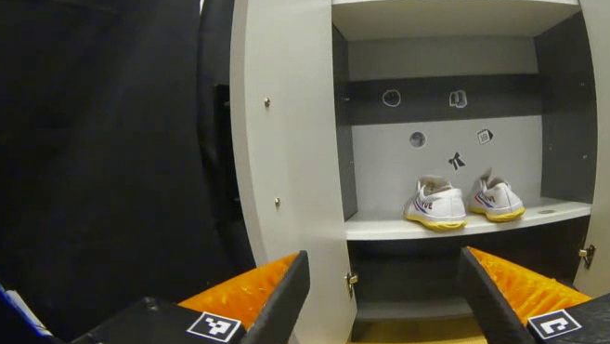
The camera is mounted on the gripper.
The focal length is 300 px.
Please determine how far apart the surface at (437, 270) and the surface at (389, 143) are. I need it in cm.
39.5 cm.

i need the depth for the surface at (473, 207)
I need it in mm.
509 mm.

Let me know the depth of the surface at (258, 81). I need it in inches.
9.1 in.

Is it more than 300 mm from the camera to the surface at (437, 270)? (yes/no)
Yes.

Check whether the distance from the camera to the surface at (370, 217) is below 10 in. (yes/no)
No.

